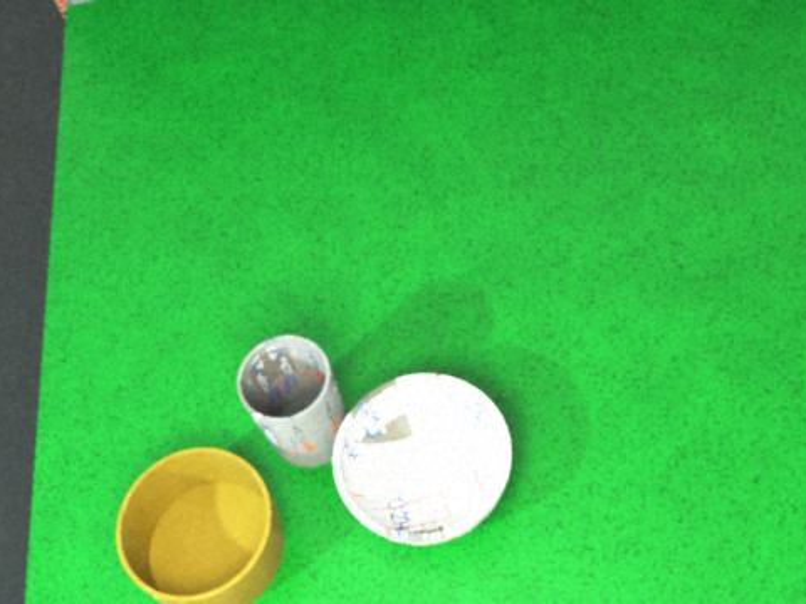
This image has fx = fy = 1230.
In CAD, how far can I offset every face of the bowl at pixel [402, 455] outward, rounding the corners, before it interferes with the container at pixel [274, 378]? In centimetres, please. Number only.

0.7

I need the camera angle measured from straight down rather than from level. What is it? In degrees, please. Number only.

31

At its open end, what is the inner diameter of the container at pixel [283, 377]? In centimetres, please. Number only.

7.5

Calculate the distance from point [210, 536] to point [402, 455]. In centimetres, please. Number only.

18.5

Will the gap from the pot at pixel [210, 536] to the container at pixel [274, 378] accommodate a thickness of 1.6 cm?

Yes.

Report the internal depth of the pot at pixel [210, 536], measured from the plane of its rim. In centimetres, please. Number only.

6.5

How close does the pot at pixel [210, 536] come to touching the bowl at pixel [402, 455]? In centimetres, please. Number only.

5.7

